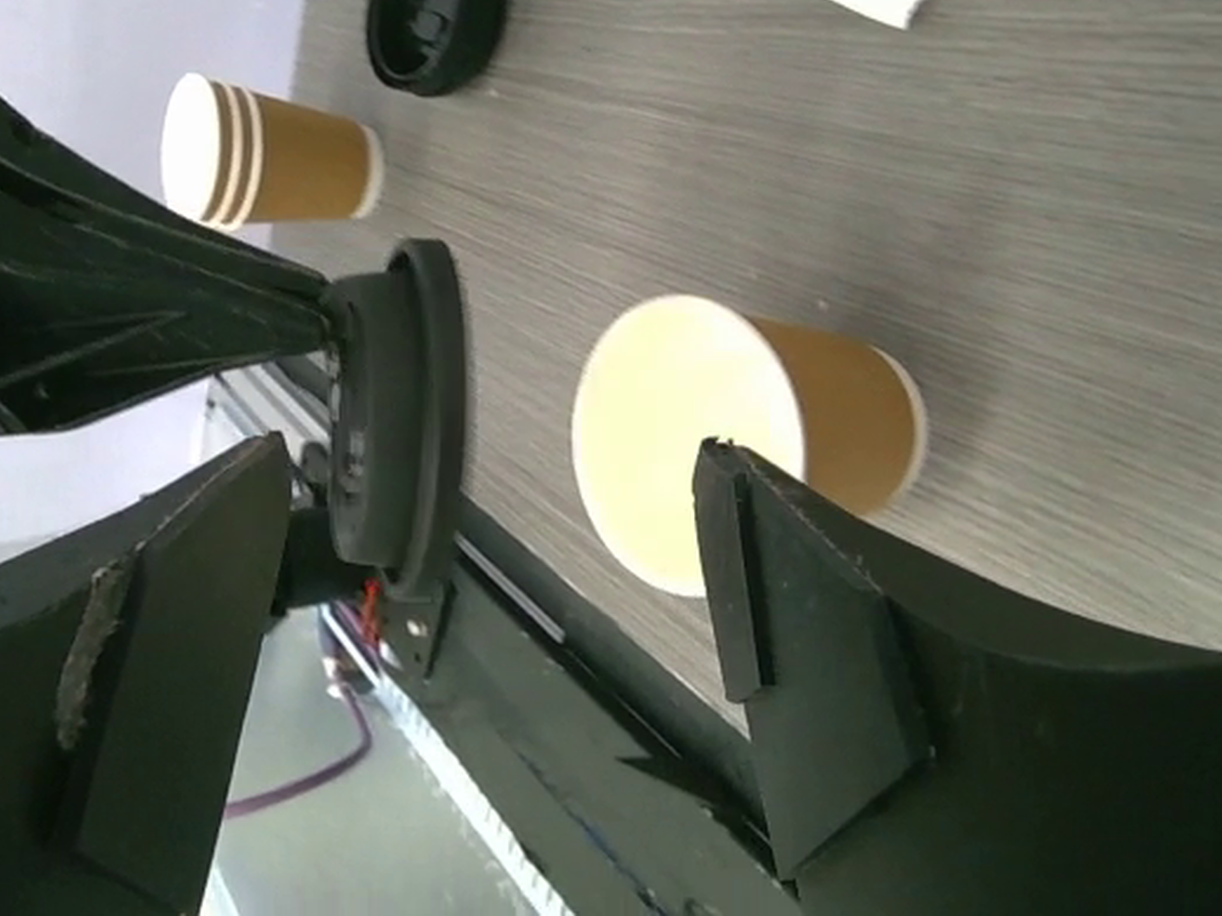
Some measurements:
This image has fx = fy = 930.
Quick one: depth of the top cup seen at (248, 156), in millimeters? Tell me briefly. I'd estimate 527 mm.
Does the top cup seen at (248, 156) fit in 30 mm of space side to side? No.
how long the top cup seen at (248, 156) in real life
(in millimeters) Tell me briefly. It measures roughly 136 mm.
